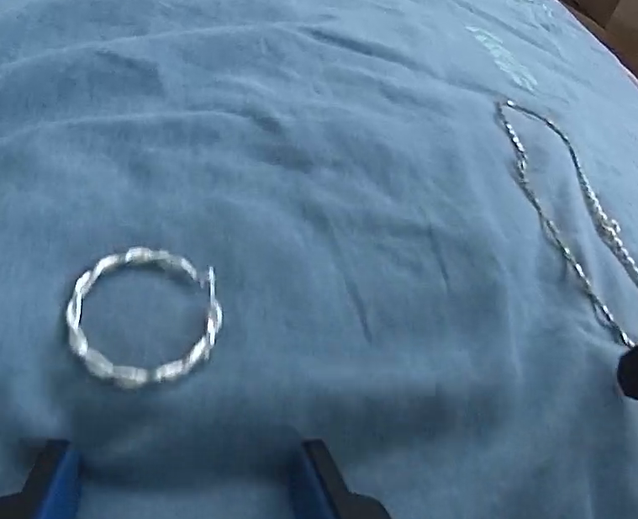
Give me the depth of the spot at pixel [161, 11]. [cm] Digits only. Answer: 21.3
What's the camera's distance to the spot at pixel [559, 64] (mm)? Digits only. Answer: 437
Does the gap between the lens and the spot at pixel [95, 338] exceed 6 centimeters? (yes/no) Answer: Yes.
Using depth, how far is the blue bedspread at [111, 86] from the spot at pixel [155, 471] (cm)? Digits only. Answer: 13.3
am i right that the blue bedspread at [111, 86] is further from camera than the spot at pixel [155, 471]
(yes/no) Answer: Yes.
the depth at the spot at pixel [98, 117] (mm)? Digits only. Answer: 156
